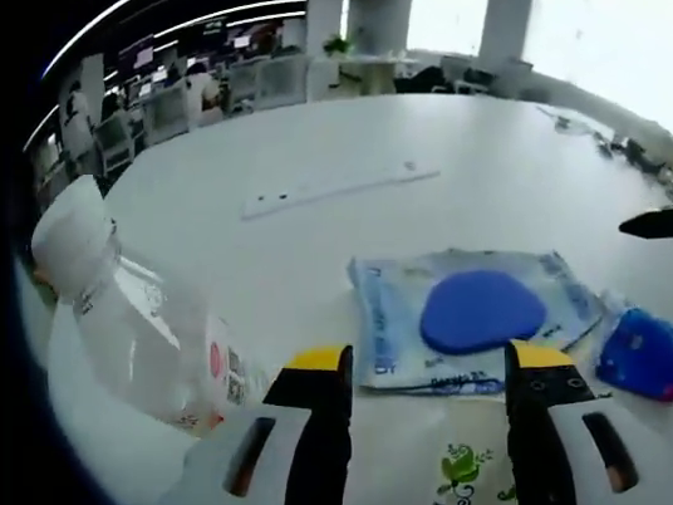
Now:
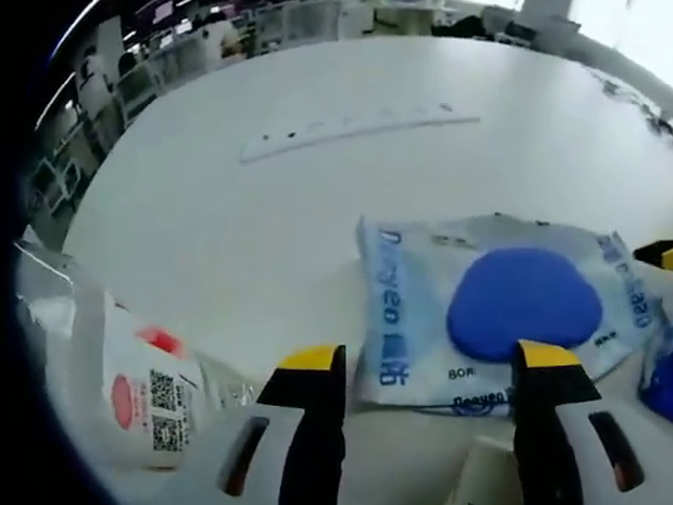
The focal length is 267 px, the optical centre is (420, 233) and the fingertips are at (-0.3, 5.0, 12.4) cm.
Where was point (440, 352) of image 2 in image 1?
[417, 349]
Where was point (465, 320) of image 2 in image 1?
[434, 327]
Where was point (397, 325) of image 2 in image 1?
[384, 332]
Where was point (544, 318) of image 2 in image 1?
[496, 320]
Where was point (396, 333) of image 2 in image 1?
[383, 337]
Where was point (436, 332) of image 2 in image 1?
[412, 336]
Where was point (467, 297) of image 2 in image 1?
[433, 310]
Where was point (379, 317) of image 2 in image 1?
[372, 326]
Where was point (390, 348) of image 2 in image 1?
[381, 348]
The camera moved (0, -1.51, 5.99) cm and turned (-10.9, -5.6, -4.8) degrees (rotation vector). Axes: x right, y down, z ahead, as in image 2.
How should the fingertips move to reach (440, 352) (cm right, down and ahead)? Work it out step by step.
Match in image 1: (417, 349)
Lens distortion: small
With the camera's turn undone = (417, 349) rotated by (10.9, 5.6, 4.8) degrees = (435, 293)
Disparity in y = 293 - 352 = -59 px
Pixels from centre = 293 - 233 = 60 px
Depth = (focal length * move down - pixels from centre * move ahead) / disparity = (267 * (-1.51) - 60 * 5.99) / (-59) = (-403.17 - 359.4) / (-59) = -762.57 / (-59) = 12.9 cm
Right of the camera: about 1.0 cm
Down from the camera: about 6.2 cm
From the fingertips = (right, down, depth) - fingertips = (1.0, 6.2, 12.9) - (-0.3, 5.0, 12.4) = (1.3, 1.2, 0.5) cm
Would closing now pinch that exact spot? maybe
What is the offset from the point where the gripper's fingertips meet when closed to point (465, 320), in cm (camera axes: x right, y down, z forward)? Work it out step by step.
Match in image 1: (434, 327)
Lens distortion: small
With the camera's turn undone = (434, 327) rotated by (10.9, 5.6, 4.8) degrees = (454, 275)
Disparity in y = 275 - 320 = -45 px
Pixels from centre = 275 - 233 = 42 px
Depth = (focal length * move down - pixels from centre * move ahead) / disparity = (267 * (-1.51) - 42 * 5.99) / (-45) = (-403.17 - 251.58) / (-45) = -654.75 / (-45) = 14.6 cm
Right of the camera: about 2.6 cm
Down from the camera: about 5.0 cm
From the fingertips = (right, down, depth) - fingertips = (2.6, 5.0, 14.6) - (-0.3, 5.0, 12.4) = (2.9, 0.0, 2.2) cm
Would closing now pinch that exact spot? no
